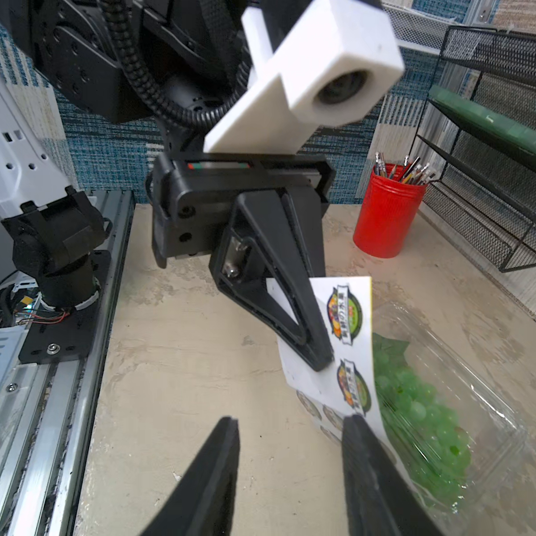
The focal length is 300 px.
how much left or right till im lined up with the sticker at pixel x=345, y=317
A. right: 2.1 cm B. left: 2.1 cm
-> A
